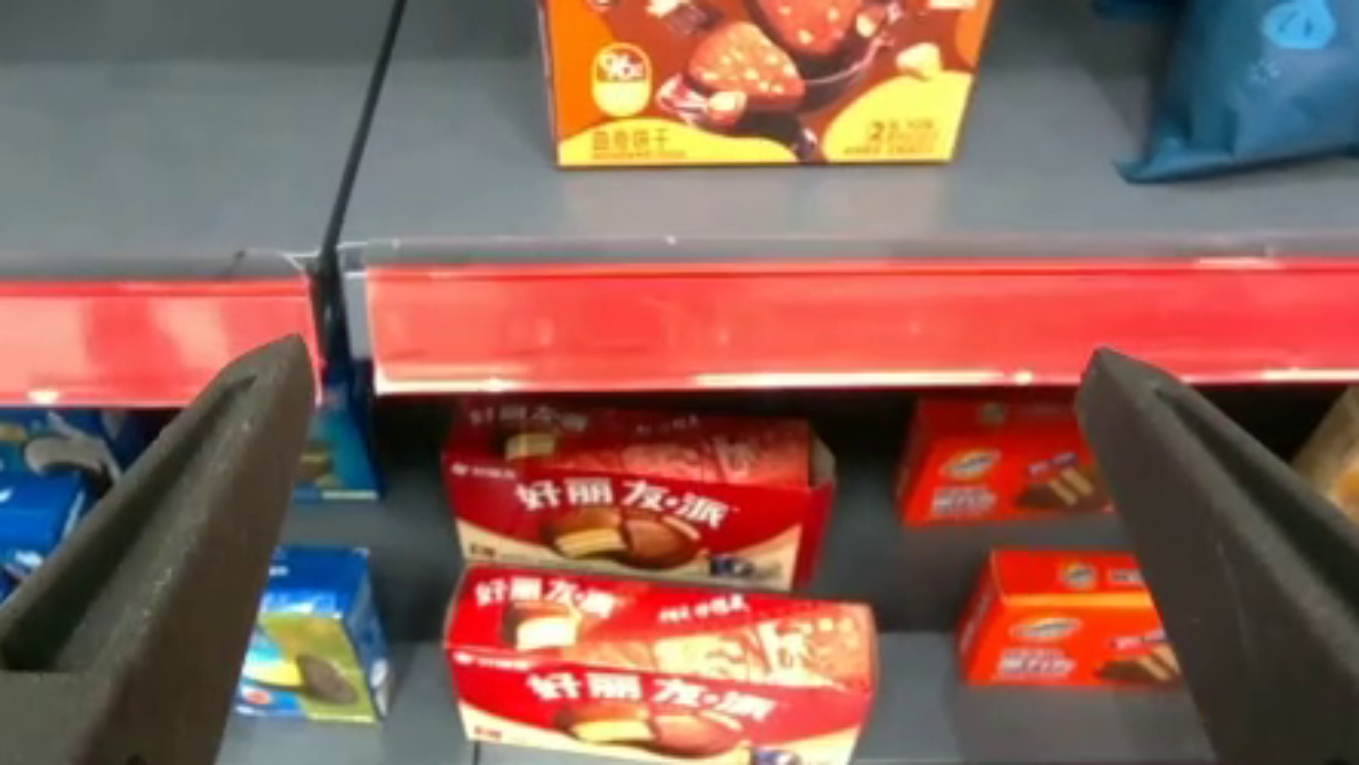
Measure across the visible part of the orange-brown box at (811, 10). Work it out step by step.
Physical size ≈ 13.6 cm
Edges: (540, 10), (990, 10)
Size in the image = 990 - 540 = 450 px
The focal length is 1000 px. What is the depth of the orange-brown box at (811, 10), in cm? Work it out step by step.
Depth = focal length × physical size / size in the image = 1000 × 13.6 / 450 = 30.2 cm
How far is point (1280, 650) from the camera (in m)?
0.08
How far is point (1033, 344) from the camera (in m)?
0.32
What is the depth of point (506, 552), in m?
0.70
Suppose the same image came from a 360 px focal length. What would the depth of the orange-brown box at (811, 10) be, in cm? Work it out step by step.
Depth = focal length × physical size / size in the image = 360 × 13.6 / 450 = 10.9 cm
